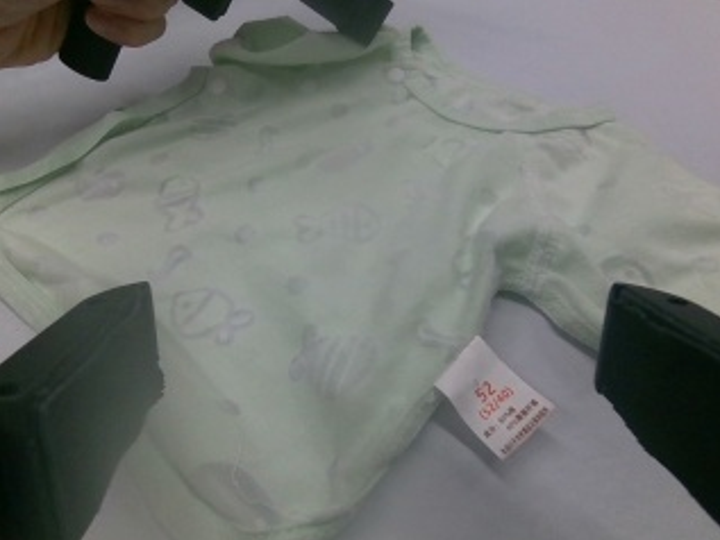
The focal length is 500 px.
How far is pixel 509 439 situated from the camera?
13.0cm

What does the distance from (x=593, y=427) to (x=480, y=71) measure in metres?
0.196

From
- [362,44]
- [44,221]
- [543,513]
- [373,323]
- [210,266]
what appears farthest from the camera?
[362,44]

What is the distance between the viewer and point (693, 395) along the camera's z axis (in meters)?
0.074

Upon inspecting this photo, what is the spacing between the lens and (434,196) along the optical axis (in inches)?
7.74

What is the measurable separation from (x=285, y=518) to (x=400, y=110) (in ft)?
0.604

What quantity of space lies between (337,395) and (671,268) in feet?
0.402

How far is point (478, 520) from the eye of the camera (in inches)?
4.95

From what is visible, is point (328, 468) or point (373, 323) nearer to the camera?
point (328, 468)

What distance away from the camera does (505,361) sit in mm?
155

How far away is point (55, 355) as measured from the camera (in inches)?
2.58

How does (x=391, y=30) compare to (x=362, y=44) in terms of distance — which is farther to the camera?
(x=391, y=30)

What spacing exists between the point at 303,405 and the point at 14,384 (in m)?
0.094

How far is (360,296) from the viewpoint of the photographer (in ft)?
0.546

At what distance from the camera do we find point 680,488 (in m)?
0.129

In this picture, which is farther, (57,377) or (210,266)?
(210,266)

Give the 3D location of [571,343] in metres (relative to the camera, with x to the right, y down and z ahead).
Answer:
(0.066, 0.023, 0.157)

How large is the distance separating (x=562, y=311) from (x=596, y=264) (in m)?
0.025

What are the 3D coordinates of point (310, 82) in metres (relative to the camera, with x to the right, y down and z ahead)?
(-0.026, -0.095, 0.248)

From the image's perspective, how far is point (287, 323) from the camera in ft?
0.532

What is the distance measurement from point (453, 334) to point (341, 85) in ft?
0.503

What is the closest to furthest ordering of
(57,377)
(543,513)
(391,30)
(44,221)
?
1. (57,377)
2. (543,513)
3. (44,221)
4. (391,30)

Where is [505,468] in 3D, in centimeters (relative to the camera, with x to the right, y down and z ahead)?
(3.9, 5.3, 13.4)
